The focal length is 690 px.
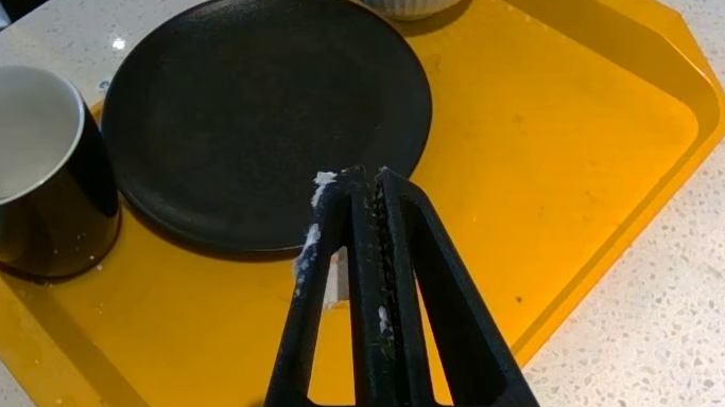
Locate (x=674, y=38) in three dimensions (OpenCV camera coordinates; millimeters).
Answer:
(195, -105, 446)

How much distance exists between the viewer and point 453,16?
49.4cm

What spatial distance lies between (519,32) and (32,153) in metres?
0.330

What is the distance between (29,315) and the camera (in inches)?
13.28

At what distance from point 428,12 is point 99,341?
29.4 cm

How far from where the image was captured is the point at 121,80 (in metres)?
0.424

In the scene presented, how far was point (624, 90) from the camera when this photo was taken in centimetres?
45.9

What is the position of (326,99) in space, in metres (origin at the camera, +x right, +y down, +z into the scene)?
(-0.025, -0.068, 0.440)

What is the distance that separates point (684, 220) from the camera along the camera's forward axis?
406mm

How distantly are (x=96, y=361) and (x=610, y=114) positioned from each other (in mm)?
344

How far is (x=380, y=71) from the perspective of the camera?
0.451m

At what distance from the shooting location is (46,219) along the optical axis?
31.9cm

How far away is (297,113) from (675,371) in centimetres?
25.9

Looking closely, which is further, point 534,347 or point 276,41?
point 276,41

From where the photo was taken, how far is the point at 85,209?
339 mm

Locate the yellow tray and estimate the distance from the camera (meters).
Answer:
[582,109], 0.450 meters

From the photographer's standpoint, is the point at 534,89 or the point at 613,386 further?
the point at 534,89
